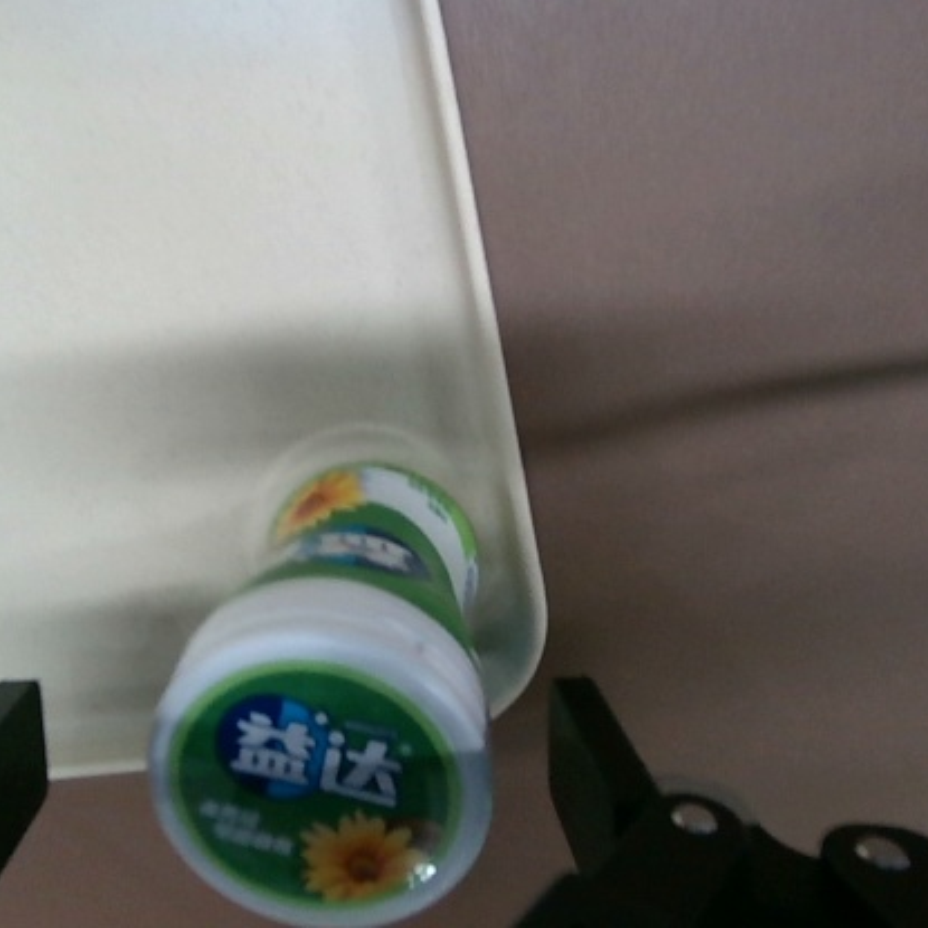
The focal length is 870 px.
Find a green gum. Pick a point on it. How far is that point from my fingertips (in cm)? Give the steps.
Where the fingertips would meet: pixel (304, 688), depth ≈ 15.5 cm
Green gum: pixel (345, 714), depth ≈ 12.2 cm
Forward = object depth - fingertip depth = 12.2 - 15.5 = -3.3 cm
Right of the fingertips ≈ 0.8 cm
Down from the fingertips ≈ -0.8 cm
Total distance = √(forward² + right² + down²) = √((-3.3)² + 0.8² + (-0.8)²) = 3.5 cm
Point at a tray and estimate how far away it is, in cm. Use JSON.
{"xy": [83, 417], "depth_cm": 21.1}
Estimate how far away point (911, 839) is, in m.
0.089
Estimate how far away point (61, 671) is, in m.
0.231
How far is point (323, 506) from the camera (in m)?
0.183
